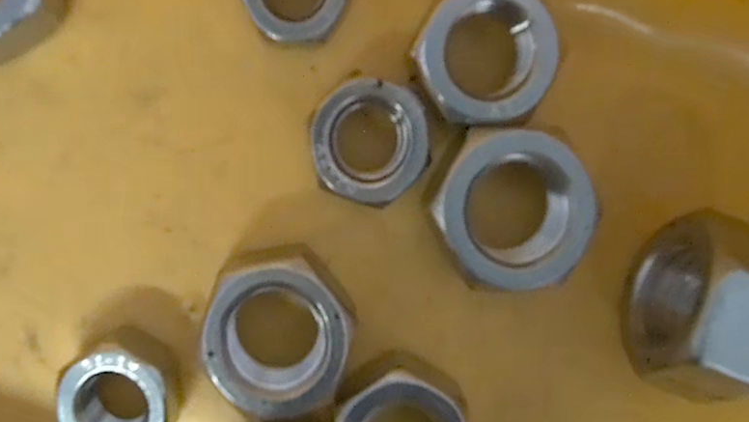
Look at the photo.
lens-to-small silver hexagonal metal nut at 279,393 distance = 10.6cm
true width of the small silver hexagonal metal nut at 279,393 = 2.3cm
